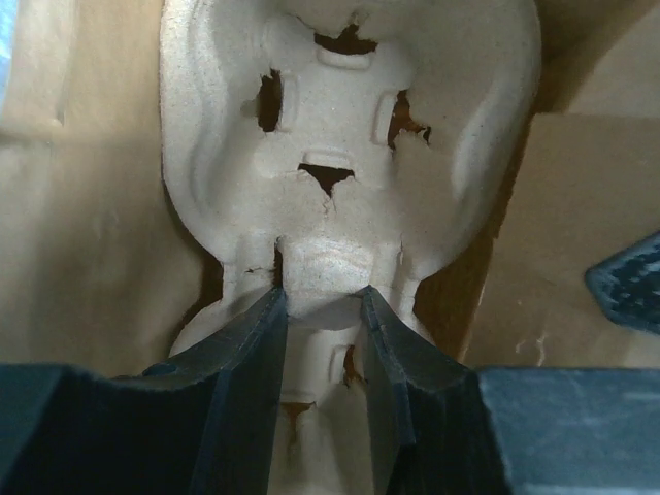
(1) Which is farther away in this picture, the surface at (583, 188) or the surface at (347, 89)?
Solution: The surface at (347, 89)
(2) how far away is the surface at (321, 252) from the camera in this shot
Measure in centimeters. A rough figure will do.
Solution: About 14 cm
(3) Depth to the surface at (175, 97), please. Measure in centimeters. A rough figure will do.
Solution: About 12 cm
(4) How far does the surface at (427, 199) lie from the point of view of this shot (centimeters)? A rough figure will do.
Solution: About 14 cm
